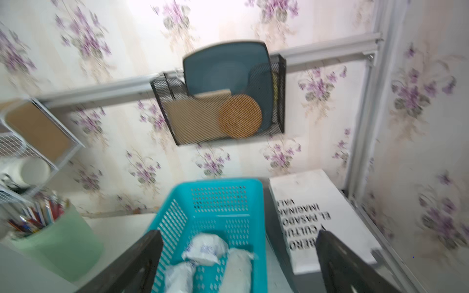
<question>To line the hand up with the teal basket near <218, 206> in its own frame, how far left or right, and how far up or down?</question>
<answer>left 55 millimeters; down 290 millimeters</answer>
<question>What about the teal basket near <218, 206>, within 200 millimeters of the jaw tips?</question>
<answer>nope</answer>
